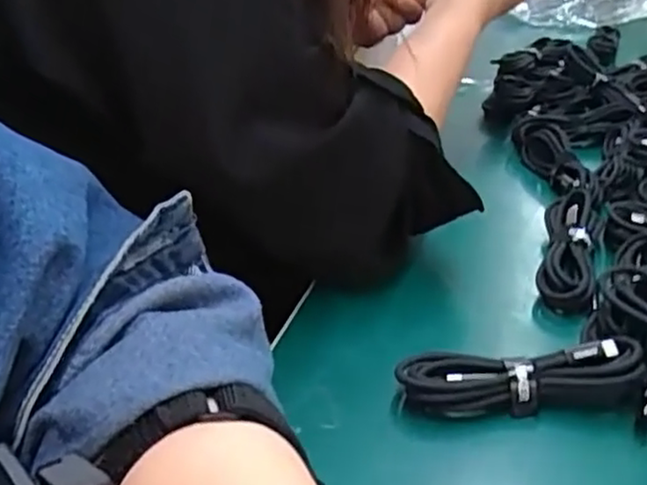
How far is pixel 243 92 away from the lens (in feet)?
1.146

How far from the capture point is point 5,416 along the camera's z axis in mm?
245

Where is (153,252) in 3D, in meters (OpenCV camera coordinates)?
(-0.072, 0.004, 0.298)

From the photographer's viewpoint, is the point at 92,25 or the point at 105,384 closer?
the point at 105,384

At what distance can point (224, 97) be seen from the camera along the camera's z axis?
0.349 metres

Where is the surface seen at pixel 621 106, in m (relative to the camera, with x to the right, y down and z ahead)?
(0.266, -0.121, 0.604)

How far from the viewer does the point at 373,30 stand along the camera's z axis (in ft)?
1.960

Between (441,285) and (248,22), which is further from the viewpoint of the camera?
(441,285)

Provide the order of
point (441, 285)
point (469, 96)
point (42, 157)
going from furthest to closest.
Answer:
point (469, 96) → point (441, 285) → point (42, 157)

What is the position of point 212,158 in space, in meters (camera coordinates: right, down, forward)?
(-0.055, -0.042, 0.347)

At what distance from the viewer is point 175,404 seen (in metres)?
0.233

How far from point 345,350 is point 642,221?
0.215 meters

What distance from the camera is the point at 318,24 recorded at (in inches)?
13.48

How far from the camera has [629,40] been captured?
952 mm

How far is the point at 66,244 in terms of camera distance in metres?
0.257

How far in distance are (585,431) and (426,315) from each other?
0.116 meters

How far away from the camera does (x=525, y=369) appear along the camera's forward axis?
0.323 metres

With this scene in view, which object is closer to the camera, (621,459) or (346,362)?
(621,459)

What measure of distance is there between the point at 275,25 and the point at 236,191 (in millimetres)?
85

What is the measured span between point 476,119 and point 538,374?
15.83 inches

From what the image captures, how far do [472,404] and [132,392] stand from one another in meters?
0.166

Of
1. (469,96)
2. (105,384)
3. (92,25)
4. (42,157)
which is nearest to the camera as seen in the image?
(105,384)

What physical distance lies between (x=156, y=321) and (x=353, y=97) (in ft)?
0.535
